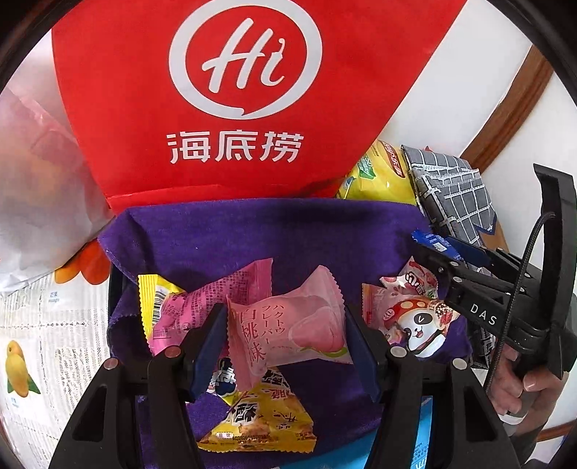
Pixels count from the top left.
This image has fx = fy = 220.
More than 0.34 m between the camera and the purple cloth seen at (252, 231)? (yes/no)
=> No
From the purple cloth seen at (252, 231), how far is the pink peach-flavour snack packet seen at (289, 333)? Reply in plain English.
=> approx 0.120 m
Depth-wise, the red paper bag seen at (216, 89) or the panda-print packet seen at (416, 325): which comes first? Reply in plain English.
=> The nearer one is the red paper bag.
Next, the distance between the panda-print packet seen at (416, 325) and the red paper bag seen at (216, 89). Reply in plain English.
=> My estimate is 0.206 m.
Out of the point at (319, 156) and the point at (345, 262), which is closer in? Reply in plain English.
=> Should be the point at (319, 156).
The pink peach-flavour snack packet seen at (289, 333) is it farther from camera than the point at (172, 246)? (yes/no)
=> No
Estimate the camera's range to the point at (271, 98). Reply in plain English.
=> I'd say 0.118 m.
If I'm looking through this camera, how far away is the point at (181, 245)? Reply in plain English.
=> 0.180 m.
